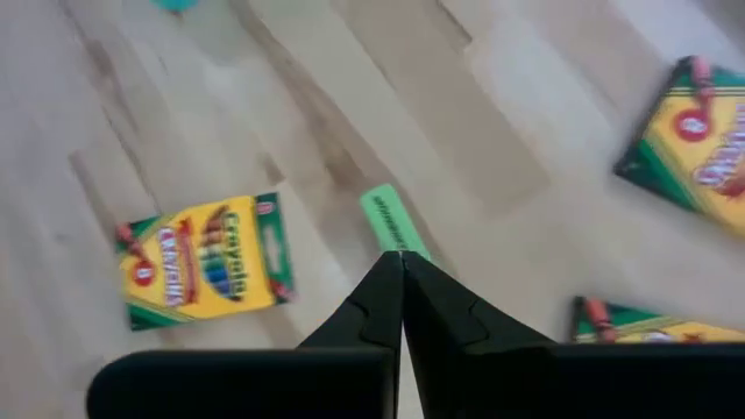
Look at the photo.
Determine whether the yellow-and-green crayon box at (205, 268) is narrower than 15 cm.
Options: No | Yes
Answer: Yes
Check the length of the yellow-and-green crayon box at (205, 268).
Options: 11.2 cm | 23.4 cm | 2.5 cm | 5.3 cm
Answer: 11.2 cm
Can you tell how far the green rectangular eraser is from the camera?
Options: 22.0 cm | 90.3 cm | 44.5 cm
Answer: 22.0 cm
